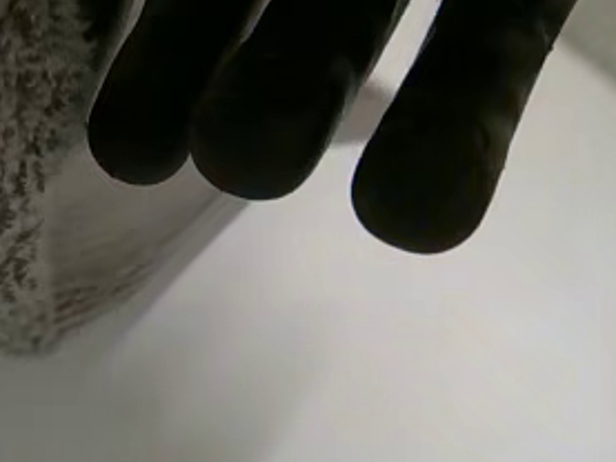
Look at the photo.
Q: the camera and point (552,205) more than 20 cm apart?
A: Yes
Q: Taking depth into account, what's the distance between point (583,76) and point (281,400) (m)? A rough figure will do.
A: Approx. 0.43 m
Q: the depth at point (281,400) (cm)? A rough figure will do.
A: Approx. 30 cm
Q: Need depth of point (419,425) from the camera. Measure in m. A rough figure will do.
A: Approx. 0.32 m
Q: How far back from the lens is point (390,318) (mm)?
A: Approx. 355 mm
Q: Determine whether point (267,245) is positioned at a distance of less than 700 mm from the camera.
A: Yes
